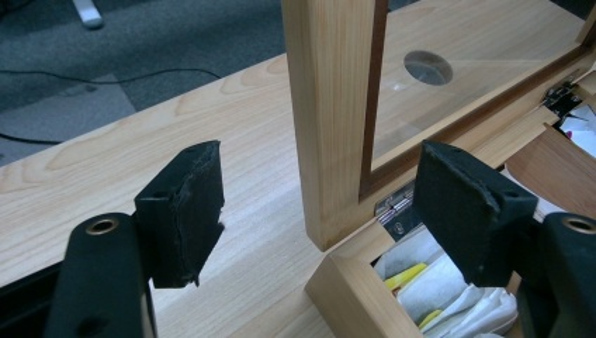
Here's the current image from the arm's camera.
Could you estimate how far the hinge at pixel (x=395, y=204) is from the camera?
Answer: Around 13.4cm.
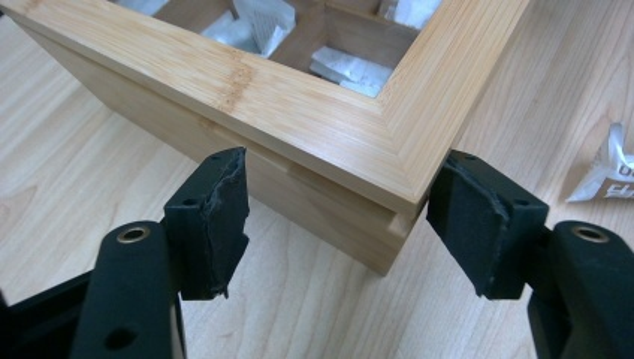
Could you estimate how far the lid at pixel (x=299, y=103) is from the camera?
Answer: Around 9.4cm.
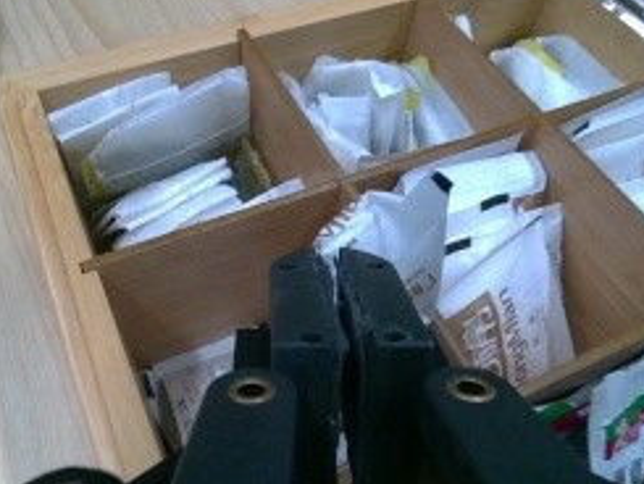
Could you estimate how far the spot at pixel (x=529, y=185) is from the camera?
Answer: Around 18.1cm.
